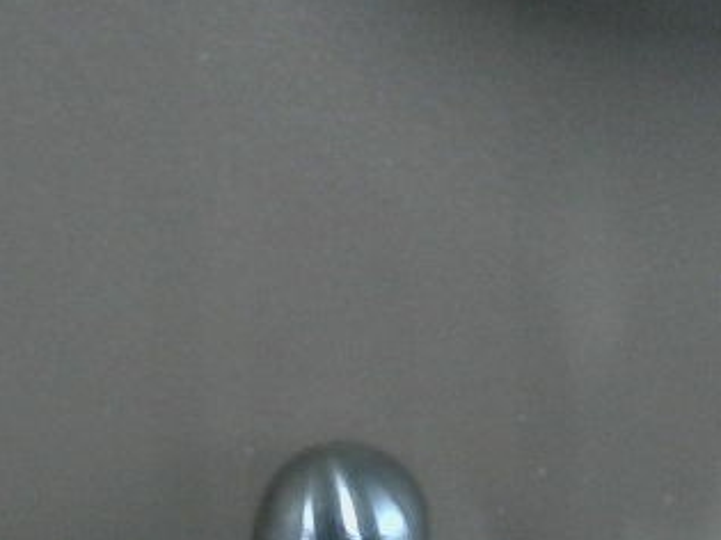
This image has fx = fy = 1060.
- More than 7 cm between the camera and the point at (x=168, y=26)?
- yes
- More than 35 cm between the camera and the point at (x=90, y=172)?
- no
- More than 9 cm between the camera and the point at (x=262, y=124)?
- yes
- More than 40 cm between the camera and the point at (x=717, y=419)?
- no
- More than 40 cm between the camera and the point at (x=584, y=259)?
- no
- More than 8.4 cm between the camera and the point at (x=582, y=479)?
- yes
